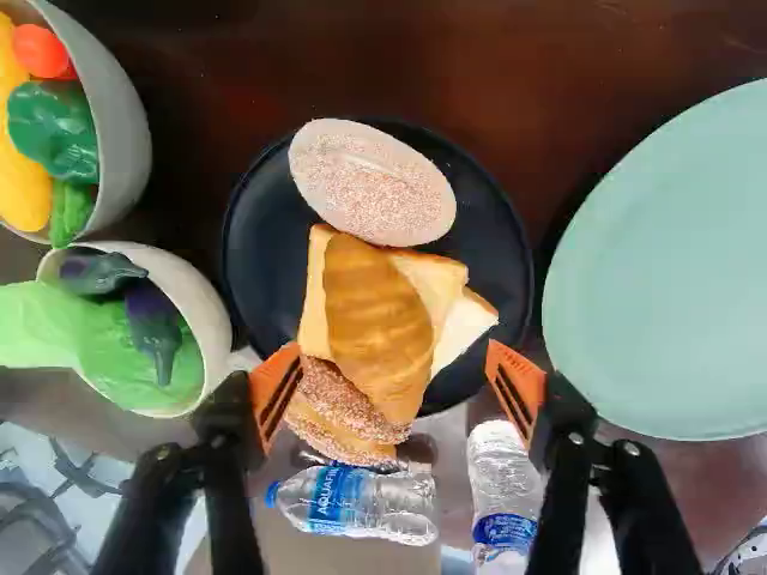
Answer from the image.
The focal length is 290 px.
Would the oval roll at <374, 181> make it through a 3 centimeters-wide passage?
No

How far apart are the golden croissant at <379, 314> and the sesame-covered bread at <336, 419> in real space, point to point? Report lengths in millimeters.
108 millimeters

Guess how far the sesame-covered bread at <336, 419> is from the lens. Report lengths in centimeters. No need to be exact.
22 centimeters

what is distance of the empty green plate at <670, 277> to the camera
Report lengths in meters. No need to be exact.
0.20 meters

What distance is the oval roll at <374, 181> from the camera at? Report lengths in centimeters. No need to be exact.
16 centimeters

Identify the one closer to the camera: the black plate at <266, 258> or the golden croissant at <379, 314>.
The golden croissant

